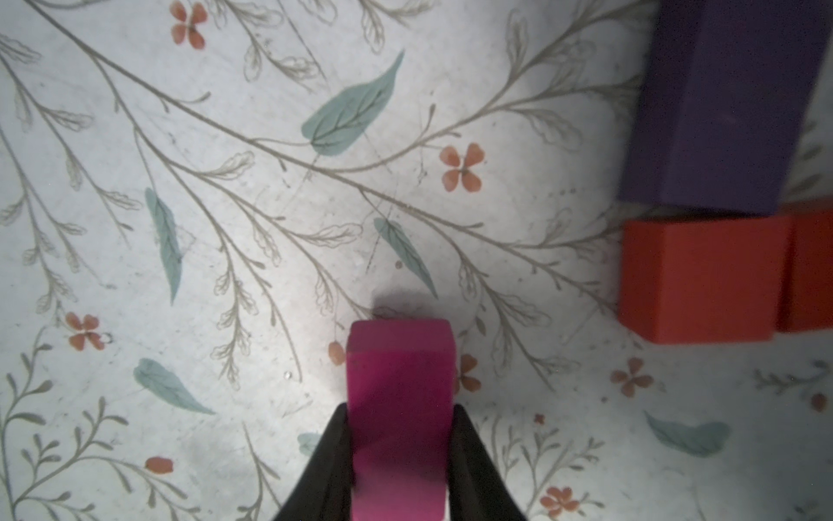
whats the distance gripper tips -> the held block seen at (399, 407)
Answer in centimetres.
2.1 cm

The magenta block seen at (399, 375): lateral and vertical shift needed to align the TCP? Answer in centimetres.
0.2 cm left and 2.7 cm up

